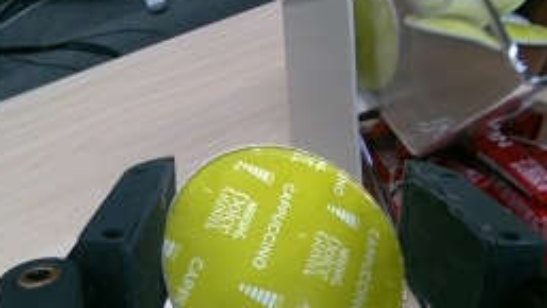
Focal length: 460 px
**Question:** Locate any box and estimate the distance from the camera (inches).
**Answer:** 316,26, 9 inches

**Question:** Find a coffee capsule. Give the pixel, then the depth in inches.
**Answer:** 284,268, 3 inches

